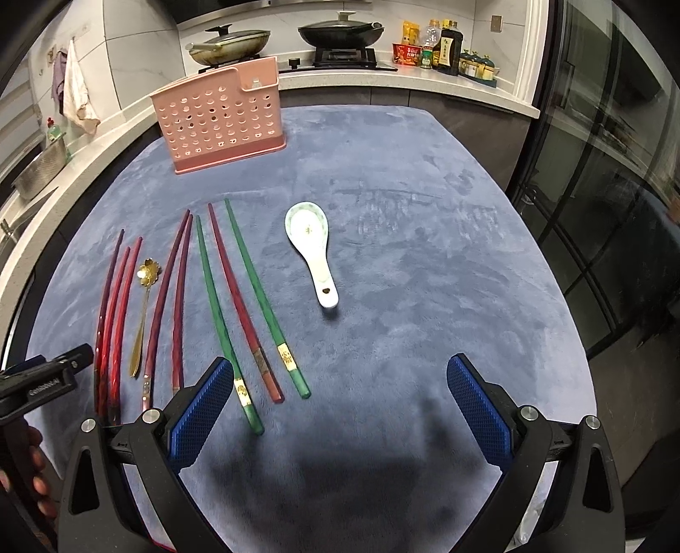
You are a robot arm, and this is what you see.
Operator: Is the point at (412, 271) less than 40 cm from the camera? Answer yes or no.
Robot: Yes
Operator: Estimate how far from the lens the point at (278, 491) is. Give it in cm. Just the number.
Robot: 12.1
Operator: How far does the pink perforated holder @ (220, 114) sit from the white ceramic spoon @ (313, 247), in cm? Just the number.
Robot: 25.4
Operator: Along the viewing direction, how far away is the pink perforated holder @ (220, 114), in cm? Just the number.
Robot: 27.6
